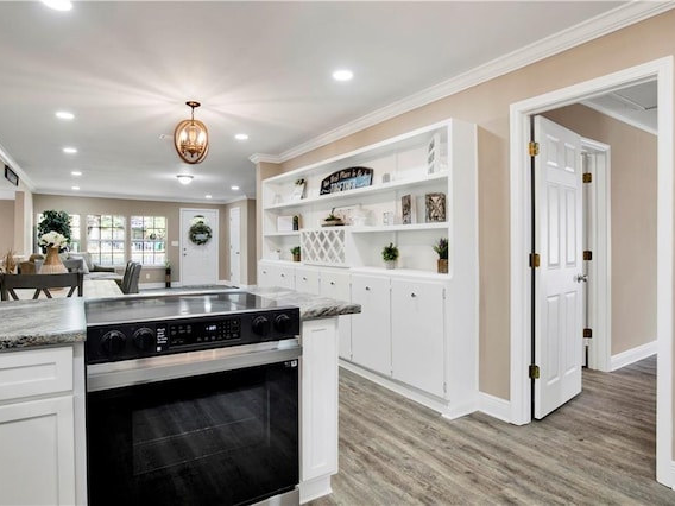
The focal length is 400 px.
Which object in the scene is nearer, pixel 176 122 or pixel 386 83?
pixel 386 83

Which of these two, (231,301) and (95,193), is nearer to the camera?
(231,301)

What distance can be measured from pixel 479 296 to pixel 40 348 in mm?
2627

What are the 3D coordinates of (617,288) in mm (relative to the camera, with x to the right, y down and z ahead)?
(2744, 345, 3929)

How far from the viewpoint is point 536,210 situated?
275cm

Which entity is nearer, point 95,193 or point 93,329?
point 93,329

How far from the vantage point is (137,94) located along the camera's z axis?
3389 millimetres

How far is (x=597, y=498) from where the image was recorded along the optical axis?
1.91m

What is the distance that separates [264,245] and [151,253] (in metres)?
6.47

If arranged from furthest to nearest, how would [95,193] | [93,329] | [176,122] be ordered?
[95,193], [176,122], [93,329]

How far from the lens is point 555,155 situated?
2927 mm

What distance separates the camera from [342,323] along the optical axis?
3822 mm

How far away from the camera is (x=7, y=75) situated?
9.92 ft

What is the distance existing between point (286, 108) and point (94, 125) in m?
2.19

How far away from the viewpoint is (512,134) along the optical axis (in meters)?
2.75

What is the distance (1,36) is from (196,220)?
29.8 ft

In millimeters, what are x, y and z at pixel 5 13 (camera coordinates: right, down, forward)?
(-1844, -1329, 2213)

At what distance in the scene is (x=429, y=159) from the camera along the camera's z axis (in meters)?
3.20

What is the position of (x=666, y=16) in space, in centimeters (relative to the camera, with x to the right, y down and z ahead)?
(169, -122, 206)

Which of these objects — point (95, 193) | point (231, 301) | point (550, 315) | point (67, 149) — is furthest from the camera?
point (95, 193)

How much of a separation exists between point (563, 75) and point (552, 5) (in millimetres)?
488

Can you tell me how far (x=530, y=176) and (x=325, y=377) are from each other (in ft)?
6.54

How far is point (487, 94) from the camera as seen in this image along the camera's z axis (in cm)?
295
